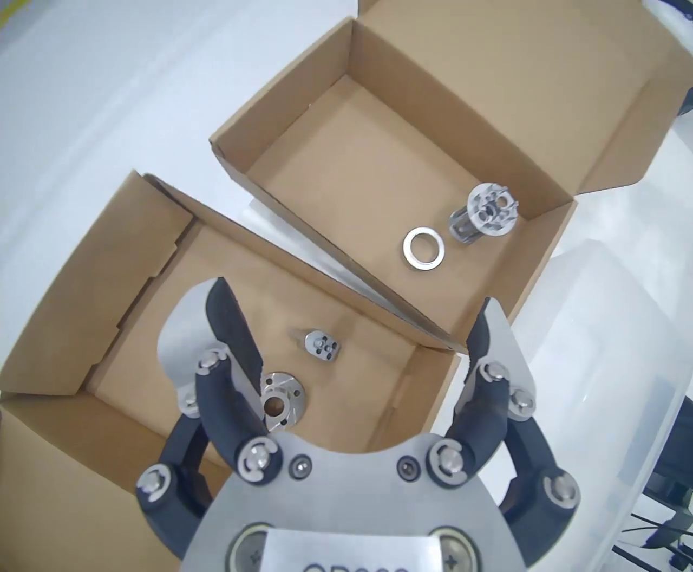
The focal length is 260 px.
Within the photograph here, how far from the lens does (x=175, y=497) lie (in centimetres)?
6.3

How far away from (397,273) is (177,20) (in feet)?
1.452

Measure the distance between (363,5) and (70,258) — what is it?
1.138 ft

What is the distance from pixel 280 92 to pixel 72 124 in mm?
251

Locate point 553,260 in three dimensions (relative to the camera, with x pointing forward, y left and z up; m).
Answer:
(0.326, -0.273, 0.037)

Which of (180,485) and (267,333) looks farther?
(267,333)

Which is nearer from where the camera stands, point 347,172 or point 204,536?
point 204,536

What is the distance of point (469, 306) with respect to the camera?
0.967 feet

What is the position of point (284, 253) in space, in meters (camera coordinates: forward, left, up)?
(0.219, 0.049, 0.030)

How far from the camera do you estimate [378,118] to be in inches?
11.74

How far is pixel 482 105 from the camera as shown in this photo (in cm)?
25.2

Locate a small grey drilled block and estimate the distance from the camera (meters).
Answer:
(324, 345), 0.260 meters

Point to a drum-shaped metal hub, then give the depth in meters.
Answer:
(488, 212), 0.262 meters

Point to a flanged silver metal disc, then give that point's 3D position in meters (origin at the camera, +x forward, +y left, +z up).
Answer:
(284,400), at (0.254, 0.058, -0.110)

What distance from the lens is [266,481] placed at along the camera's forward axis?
0.185 feet

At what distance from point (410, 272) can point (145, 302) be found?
0.900 ft

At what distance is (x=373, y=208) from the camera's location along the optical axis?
28.9cm

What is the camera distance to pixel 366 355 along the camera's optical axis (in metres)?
0.275

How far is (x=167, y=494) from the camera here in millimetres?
64

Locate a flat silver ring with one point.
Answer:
(424, 247)

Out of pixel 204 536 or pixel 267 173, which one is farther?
pixel 267 173
